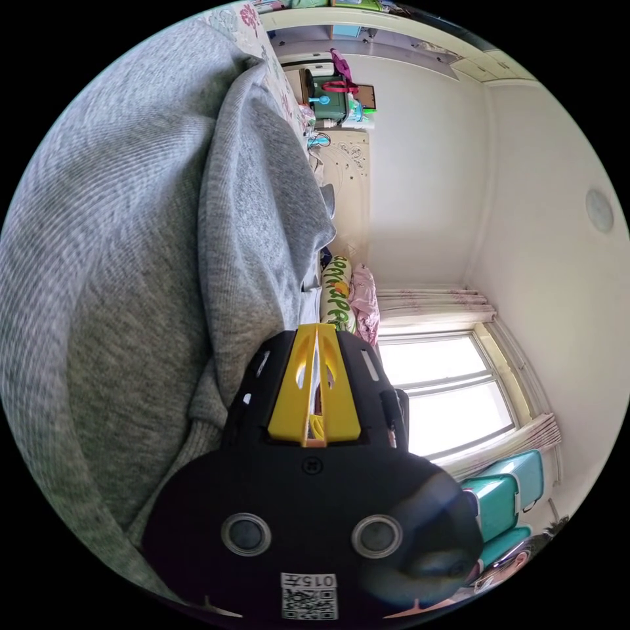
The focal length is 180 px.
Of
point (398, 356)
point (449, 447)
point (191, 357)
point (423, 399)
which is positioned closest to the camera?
point (191, 357)

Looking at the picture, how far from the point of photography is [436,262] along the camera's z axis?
243.6 cm

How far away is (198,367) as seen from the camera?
8.3cm

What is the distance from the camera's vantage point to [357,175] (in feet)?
5.655

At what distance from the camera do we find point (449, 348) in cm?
212.9

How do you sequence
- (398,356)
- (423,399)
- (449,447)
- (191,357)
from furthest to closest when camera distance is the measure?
1. (398,356)
2. (423,399)
3. (449,447)
4. (191,357)

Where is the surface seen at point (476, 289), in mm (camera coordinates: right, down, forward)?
(2736, -560, 2426)

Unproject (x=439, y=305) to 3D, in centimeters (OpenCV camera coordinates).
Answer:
(167.5, -22.4, 219.8)

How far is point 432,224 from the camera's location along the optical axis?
2.074m

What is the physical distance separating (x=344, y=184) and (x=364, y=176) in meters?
0.272

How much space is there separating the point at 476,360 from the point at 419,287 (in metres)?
1.378

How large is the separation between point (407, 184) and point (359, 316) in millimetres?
1837

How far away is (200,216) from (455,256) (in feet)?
11.032

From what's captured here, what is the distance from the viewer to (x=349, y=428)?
6.7cm

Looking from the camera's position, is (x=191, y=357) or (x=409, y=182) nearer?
(x=191, y=357)

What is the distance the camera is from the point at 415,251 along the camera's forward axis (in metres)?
2.354

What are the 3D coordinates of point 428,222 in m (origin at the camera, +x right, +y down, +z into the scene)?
(1.539, -1.373, 2.061)

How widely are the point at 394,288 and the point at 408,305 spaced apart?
439 mm

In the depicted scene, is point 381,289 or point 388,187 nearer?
point 388,187

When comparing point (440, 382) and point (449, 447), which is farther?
point (440, 382)

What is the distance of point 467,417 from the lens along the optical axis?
146.1 centimetres

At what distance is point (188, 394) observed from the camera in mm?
74

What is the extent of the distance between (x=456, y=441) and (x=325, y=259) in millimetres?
2448
